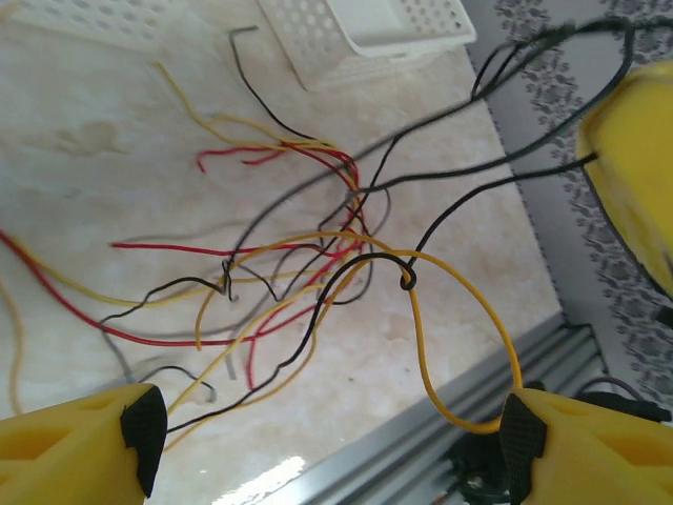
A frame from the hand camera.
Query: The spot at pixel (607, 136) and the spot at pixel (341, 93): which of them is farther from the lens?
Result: spot at pixel (341, 93)
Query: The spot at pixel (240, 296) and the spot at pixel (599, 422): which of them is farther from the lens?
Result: spot at pixel (240, 296)
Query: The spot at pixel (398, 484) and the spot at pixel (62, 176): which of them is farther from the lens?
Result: spot at pixel (398, 484)
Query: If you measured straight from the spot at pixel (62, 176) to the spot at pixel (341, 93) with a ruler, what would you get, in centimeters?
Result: 29.7
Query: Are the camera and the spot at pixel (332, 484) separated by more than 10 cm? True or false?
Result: True.
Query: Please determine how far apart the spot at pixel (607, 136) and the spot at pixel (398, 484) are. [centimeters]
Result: 35.0
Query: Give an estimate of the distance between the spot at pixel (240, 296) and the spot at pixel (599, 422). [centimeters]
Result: 27.5
